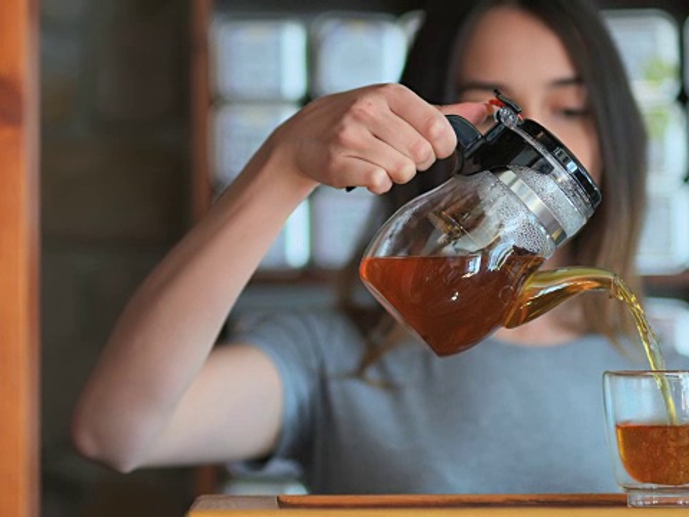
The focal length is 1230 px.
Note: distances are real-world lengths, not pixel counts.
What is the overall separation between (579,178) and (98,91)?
1804 millimetres

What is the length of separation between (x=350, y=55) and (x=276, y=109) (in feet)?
0.53

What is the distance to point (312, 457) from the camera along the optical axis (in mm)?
1586

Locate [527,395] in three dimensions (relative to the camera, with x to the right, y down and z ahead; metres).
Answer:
(0.23, 0.17, 1.55)

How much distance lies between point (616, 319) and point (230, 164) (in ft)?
2.67

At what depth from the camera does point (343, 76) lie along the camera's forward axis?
7.04ft

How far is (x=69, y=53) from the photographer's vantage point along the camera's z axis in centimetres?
254

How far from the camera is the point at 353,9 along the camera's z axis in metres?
2.34

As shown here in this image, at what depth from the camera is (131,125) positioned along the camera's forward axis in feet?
8.33

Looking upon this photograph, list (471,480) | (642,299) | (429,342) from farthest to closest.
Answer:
(642,299) > (471,480) > (429,342)

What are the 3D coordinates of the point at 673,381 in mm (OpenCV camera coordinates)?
(233, 87, 867)

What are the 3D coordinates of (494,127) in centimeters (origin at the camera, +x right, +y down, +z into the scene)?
(11, -10, 89)

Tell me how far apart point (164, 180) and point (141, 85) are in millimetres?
200

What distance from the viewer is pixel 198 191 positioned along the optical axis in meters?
2.13

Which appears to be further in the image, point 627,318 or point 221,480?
point 221,480

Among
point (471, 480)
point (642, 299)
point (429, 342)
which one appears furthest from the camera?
point (642, 299)

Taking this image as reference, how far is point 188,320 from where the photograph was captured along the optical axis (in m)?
1.13

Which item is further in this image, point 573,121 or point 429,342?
point 573,121

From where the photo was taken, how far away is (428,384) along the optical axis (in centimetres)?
156

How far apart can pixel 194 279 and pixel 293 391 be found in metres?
0.47

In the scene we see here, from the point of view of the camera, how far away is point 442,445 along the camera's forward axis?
1508 millimetres

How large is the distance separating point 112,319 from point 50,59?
1.80ft

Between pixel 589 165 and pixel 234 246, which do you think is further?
pixel 589 165
